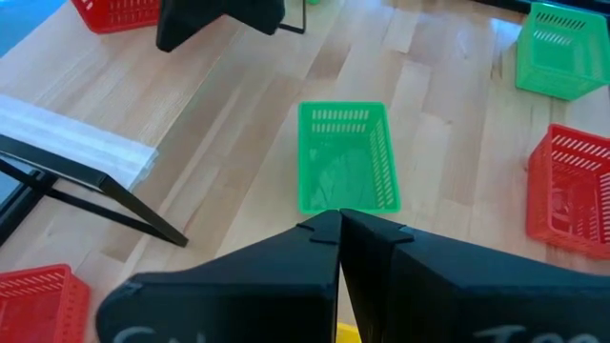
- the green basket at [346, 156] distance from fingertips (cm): 34.0
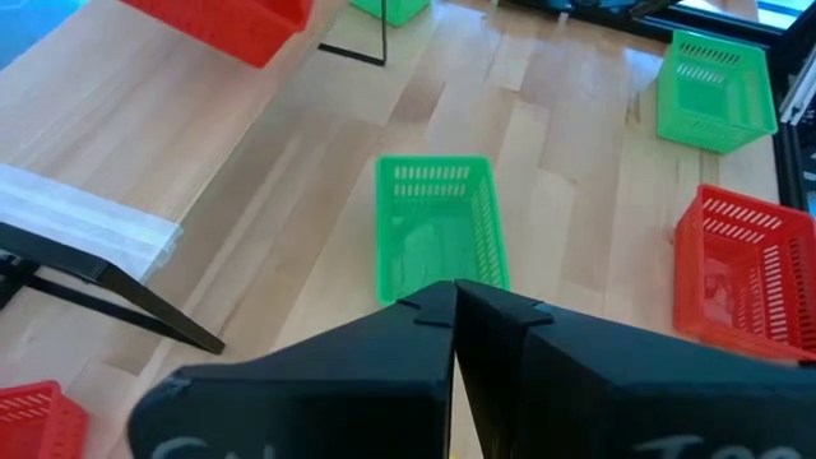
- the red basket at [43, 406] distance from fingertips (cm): 35.7
